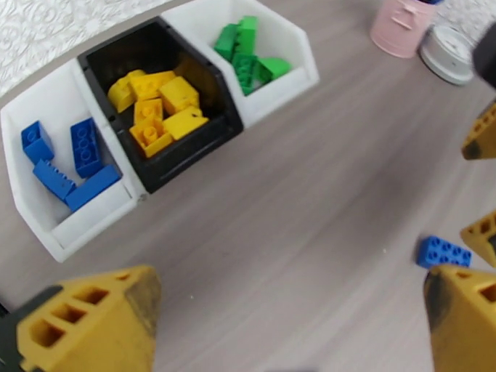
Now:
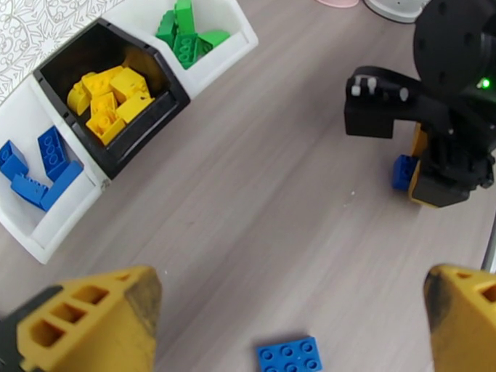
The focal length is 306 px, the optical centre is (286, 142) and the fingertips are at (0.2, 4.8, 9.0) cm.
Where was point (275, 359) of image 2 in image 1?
out of view
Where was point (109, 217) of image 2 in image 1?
[139, 230]
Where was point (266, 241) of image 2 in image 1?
[297, 284]
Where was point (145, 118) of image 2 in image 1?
[195, 139]
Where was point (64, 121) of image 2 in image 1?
[110, 124]
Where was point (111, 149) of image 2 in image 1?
[155, 164]
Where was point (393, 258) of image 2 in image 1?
[407, 319]
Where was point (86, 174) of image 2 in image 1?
[124, 184]
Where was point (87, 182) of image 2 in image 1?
[123, 192]
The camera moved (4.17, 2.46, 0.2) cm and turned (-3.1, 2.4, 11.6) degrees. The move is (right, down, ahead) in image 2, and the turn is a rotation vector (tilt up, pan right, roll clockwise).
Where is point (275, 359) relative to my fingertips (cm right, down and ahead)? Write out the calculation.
Same point in image 1: out of view, so can't triangulate
Estimated depth ≈ 19.1 cm
Right of the camera ≈ -0.8 cm
Down from the camera ≈ 17.1 cm
Offset = (right, down, depth) − fingertips = (-0.8, 17.1, 19.1) − (0.2, 4.8, 9.0) = (-1.0, 12.3, 10.1) cm
If I closed now, would that point be between the fingertips? no
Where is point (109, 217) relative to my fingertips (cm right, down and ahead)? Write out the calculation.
Same point in image 1: (139, 230)
Lens distortion: too large to triangulate
Estimated depth ≈ 25.9 cm
Right of the camera ≈ -17.9 cm
Down from the camera ≈ 7.6 cm
Offset = (right, down, depth) − fingertips = (-17.9, 7.6, 25.9) − (0.2, 4.8, 9.0) = (-18.1, 2.8, 16.9) cm
If I closed now, would that point be between the fingertips? no
